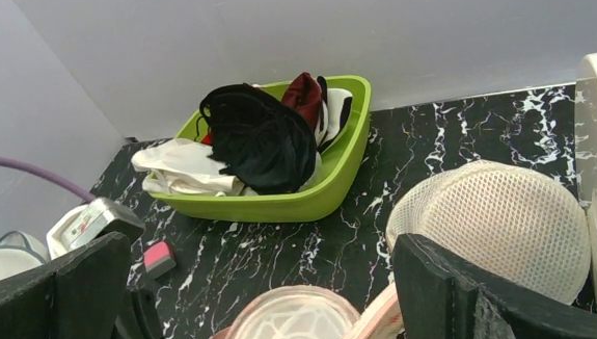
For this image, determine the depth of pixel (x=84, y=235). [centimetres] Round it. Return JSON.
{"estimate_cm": 29}
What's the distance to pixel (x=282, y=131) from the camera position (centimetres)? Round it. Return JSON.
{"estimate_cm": 64}
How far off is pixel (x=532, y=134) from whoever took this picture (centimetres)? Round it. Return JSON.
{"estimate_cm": 62}
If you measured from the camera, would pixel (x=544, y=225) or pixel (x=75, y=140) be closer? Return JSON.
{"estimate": "pixel (x=544, y=225)"}
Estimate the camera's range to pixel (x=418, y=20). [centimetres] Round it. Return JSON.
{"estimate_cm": 69}
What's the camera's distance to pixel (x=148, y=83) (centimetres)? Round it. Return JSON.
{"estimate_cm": 94}
